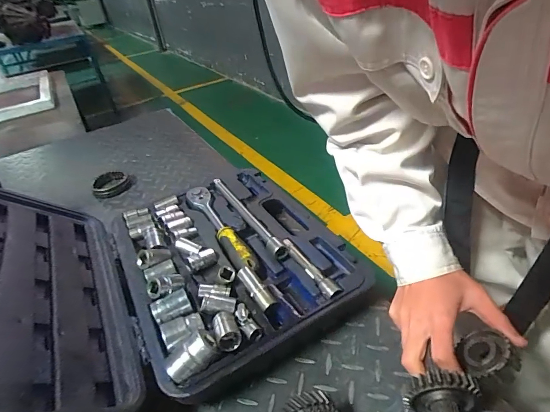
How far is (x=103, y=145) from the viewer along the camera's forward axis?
2.854 feet

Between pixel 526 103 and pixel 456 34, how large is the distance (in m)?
0.053

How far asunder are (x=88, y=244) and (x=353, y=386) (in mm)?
407

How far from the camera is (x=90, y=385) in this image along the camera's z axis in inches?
12.98

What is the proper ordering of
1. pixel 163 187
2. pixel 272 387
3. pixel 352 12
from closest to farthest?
pixel 352 12 → pixel 272 387 → pixel 163 187

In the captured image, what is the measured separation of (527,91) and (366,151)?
0.752 ft

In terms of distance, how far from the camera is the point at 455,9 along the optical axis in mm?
170

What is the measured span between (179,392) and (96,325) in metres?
0.133

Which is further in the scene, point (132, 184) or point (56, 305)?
point (132, 184)

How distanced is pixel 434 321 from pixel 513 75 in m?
0.244

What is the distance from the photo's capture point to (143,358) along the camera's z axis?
1.220ft

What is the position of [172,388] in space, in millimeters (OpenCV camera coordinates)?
(-98, 175, 342)

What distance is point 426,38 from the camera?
22.6 centimetres

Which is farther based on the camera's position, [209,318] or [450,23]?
[209,318]

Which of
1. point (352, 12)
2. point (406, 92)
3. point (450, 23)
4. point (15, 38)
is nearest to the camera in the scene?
point (450, 23)

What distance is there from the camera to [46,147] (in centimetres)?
97.3

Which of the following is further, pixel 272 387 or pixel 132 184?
pixel 132 184

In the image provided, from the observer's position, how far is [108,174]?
0.756 meters

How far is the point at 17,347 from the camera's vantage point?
32.7cm

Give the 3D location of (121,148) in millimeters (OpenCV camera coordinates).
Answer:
(-364, -137, 857)

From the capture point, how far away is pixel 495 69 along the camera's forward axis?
179 millimetres

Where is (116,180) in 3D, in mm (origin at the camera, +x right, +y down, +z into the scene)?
(-325, -52, 743)

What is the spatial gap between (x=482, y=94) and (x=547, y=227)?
24.9 centimetres
